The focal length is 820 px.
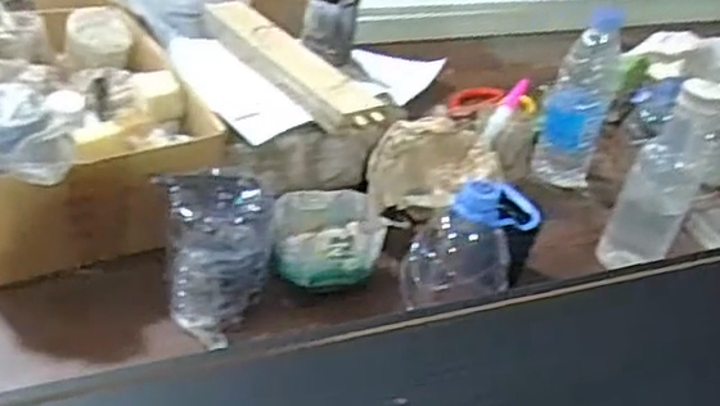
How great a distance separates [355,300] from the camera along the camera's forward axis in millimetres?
750

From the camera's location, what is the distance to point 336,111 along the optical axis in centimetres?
77.6

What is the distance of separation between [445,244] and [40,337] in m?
0.390

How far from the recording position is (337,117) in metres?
0.778

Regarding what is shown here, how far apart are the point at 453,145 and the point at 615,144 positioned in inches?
10.33

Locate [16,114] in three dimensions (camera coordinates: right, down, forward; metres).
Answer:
(-0.272, -0.070, 0.632)

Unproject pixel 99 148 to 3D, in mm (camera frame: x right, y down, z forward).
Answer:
(-227, -48, 704)

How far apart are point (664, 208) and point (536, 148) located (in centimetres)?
19.6

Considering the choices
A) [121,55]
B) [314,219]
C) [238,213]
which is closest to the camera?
[238,213]

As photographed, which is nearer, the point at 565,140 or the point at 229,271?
the point at 229,271

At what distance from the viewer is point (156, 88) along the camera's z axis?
79.6 centimetres

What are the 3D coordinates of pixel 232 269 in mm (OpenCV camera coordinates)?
(-111, 57, 707)

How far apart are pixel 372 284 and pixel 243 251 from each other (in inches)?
5.05

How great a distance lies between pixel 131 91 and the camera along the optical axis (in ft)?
2.637

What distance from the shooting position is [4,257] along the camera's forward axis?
26.64 inches

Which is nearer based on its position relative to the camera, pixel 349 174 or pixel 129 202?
pixel 129 202

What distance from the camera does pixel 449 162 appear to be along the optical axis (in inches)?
34.33

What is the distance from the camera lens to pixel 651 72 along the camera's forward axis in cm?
110.8

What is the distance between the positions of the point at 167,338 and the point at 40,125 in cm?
20.3

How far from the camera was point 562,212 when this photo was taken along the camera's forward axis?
0.942m

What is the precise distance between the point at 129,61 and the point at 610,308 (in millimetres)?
564

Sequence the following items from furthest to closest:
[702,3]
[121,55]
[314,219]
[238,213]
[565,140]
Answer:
[702,3] → [565,140] → [121,55] → [314,219] → [238,213]

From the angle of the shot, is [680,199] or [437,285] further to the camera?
[680,199]
